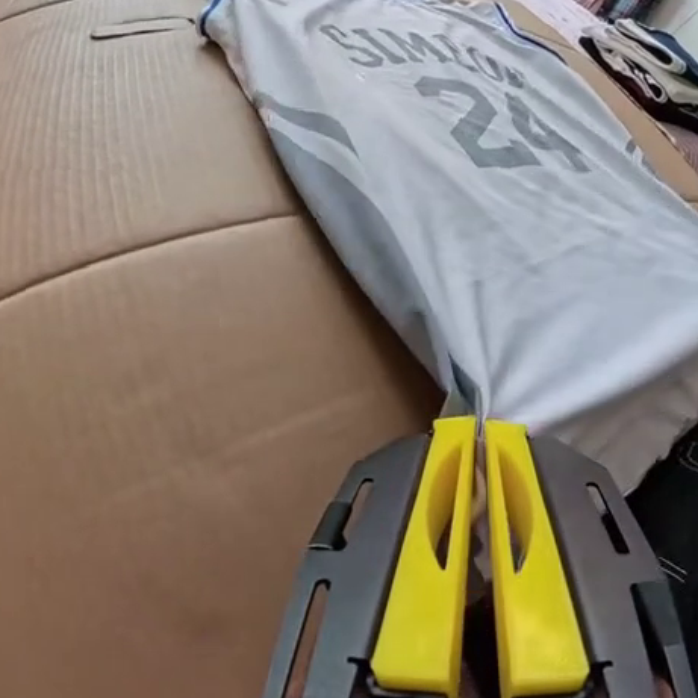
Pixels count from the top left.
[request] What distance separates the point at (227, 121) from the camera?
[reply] Around 0.285 meters.
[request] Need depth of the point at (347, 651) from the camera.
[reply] Around 0.059 meters.
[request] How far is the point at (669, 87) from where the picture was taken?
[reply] Around 0.662 meters.
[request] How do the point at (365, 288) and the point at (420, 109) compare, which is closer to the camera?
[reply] The point at (365, 288).
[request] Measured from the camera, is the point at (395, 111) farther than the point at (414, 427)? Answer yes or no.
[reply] Yes.
